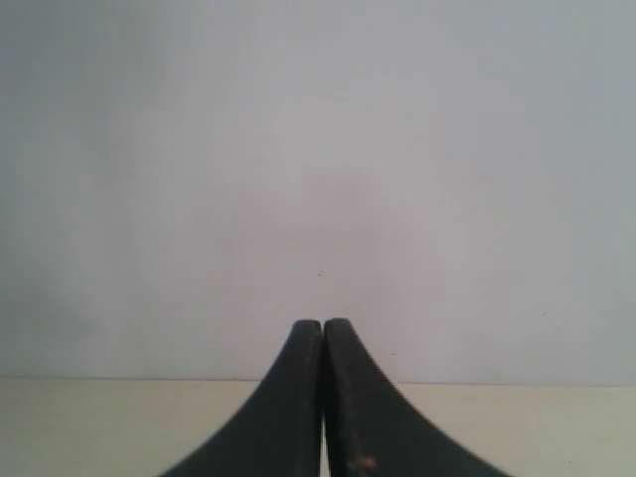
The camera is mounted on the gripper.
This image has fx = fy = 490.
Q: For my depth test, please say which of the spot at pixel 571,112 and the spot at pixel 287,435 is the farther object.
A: spot at pixel 571,112
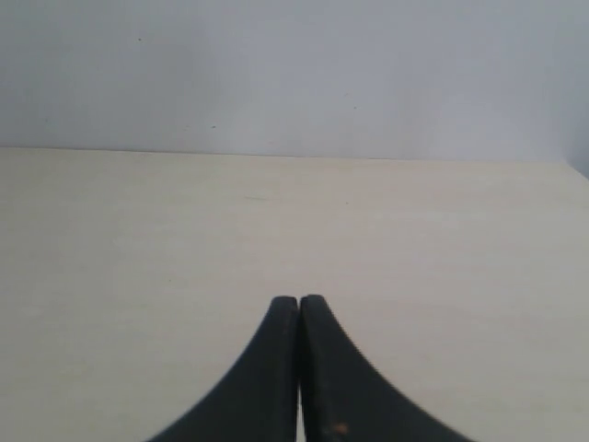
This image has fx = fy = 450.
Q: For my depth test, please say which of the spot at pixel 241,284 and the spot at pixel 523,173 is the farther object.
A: spot at pixel 523,173
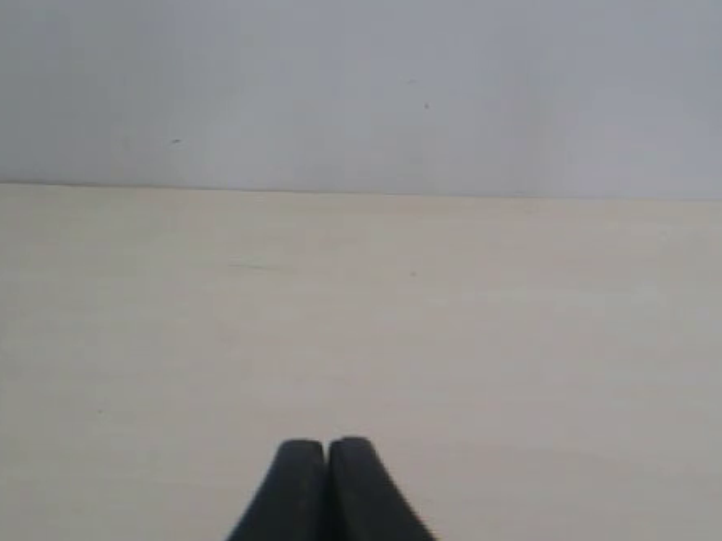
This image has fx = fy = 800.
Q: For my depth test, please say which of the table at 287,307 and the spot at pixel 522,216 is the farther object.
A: spot at pixel 522,216
